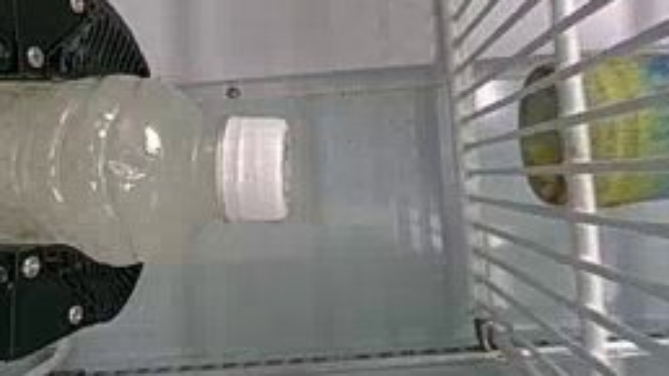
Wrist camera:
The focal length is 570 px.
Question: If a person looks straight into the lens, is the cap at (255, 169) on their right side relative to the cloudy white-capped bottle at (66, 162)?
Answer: No

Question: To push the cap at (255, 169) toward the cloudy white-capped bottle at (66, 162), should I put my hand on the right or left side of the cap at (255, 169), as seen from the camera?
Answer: Right

